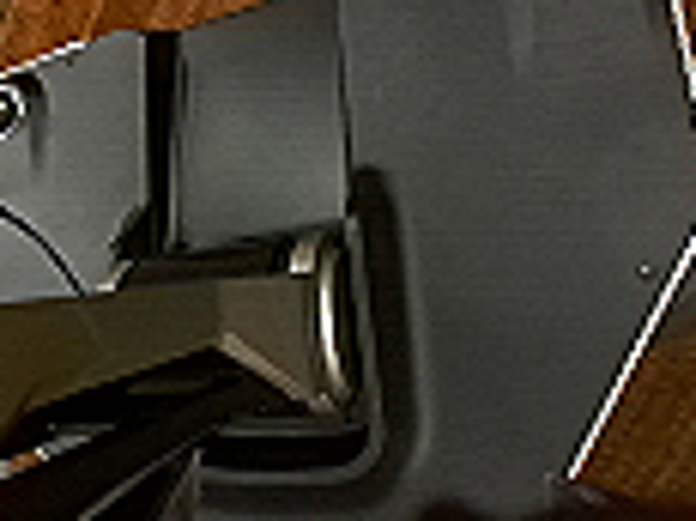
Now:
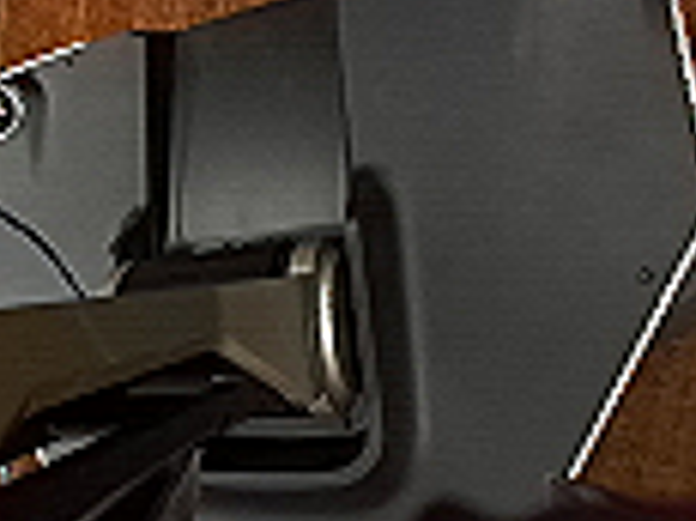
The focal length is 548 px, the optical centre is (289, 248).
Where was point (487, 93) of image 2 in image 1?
[506, 163]
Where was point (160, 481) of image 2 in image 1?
on the gripper
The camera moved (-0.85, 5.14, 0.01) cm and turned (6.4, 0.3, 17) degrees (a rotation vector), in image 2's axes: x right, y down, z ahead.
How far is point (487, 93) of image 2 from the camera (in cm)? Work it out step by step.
In image 1: (506, 163)
Lens distortion: small
Without the rotation = (506, 163) rotated by (-6.4, -0.3, -17) degrees = (474, 166)
Parallax in y = 166 - 93 = 73 px
Pixels from centre = 166 - 248 = -82 px
Depth = (focal length × move down - pixels from centre × move ahead) / parallax = (548 × 5.14 - (-82) × 0.01) / 73 = (2816.72 - (-0.82)) / 73 = 2817.54 / 73 = 38.6 cm
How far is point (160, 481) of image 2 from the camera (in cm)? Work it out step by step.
In image 1: it moves with the camera, so can't triangulate
Depth ≈ 18.3 cm
